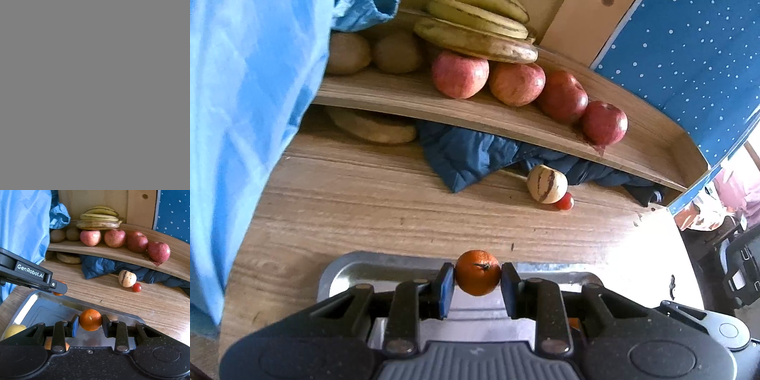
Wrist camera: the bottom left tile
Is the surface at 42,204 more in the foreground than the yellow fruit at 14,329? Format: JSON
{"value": false}
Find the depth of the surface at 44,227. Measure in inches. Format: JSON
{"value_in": 11.8}
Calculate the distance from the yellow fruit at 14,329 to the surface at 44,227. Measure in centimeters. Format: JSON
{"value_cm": 31.3}
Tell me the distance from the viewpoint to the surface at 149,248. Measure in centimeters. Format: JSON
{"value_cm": 26.9}
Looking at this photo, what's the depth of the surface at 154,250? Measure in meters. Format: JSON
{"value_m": 0.252}
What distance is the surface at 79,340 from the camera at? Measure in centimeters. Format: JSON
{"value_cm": 19.7}
